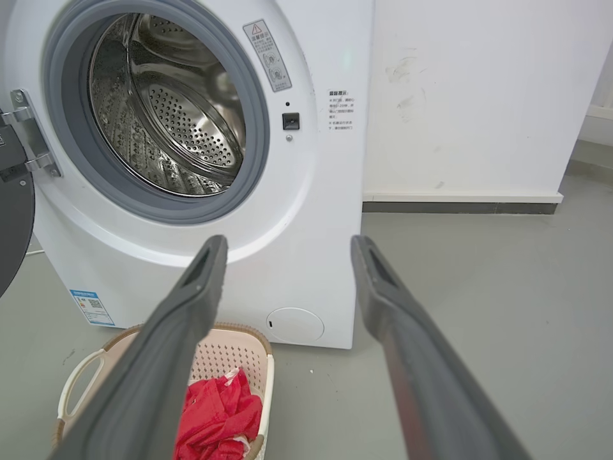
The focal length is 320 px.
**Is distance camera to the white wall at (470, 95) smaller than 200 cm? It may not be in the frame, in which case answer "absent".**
yes

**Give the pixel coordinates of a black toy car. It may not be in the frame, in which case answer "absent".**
absent

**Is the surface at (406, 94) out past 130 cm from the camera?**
no

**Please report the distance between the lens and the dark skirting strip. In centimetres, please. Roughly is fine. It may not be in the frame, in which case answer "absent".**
109

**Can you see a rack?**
no

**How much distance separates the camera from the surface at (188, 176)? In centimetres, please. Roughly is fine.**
81

